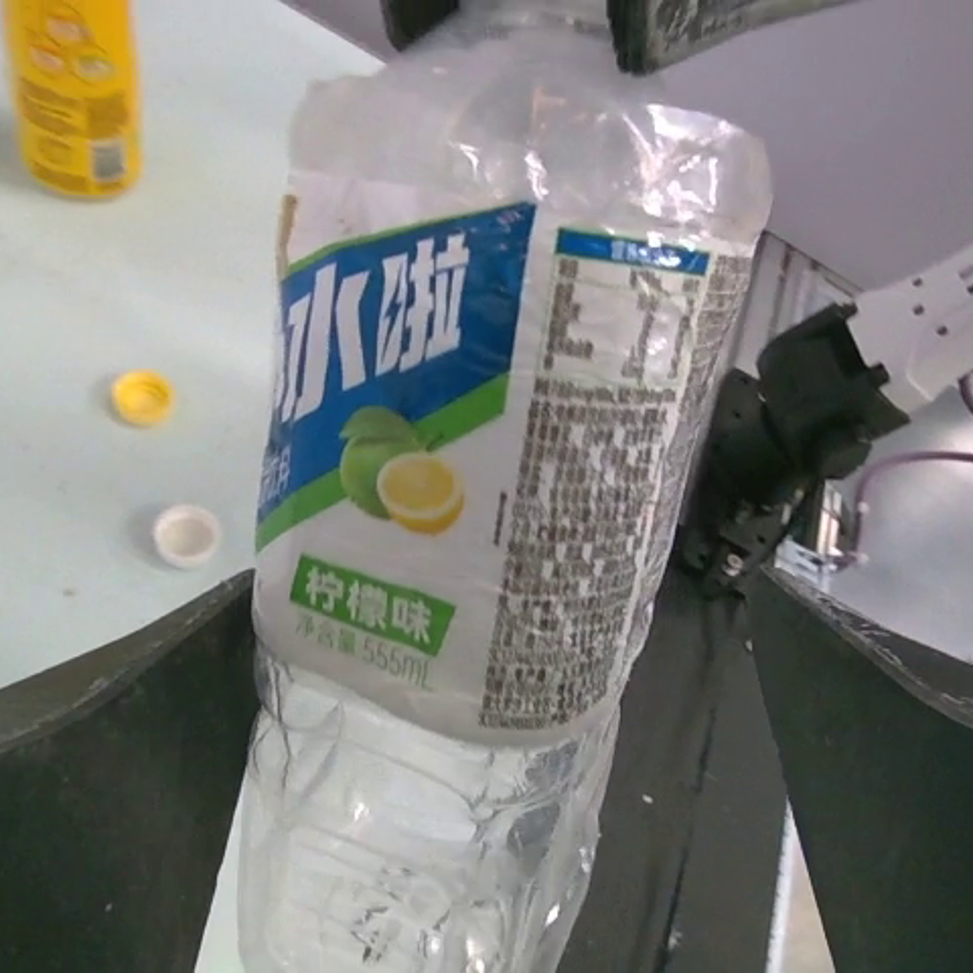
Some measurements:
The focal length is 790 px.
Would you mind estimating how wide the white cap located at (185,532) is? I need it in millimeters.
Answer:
33
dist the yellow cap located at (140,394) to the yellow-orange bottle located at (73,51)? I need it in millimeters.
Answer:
184
